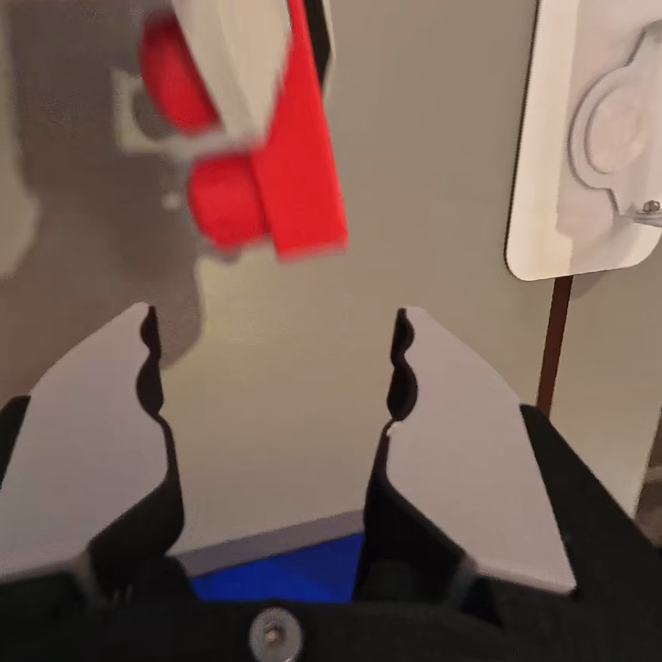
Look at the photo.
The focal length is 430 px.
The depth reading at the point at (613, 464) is 53.4 centimetres.
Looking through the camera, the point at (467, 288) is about 37.5 centimetres away.
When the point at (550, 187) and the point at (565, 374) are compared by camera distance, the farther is the point at (565, 374).
